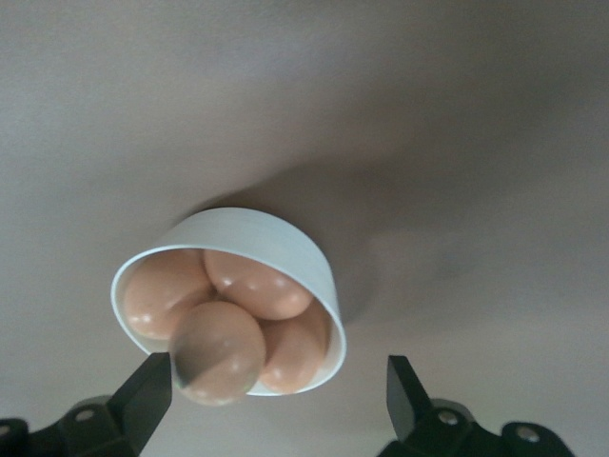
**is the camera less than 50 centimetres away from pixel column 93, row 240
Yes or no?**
yes

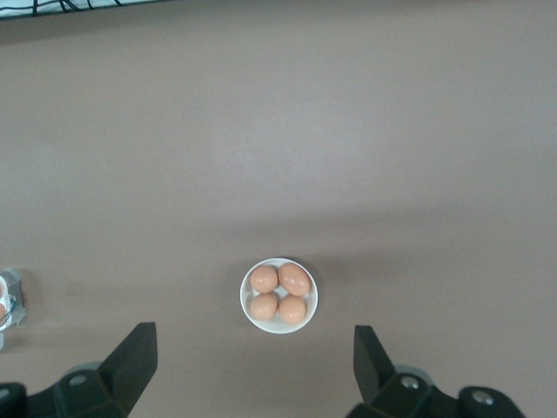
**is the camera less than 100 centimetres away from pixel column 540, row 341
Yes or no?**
yes

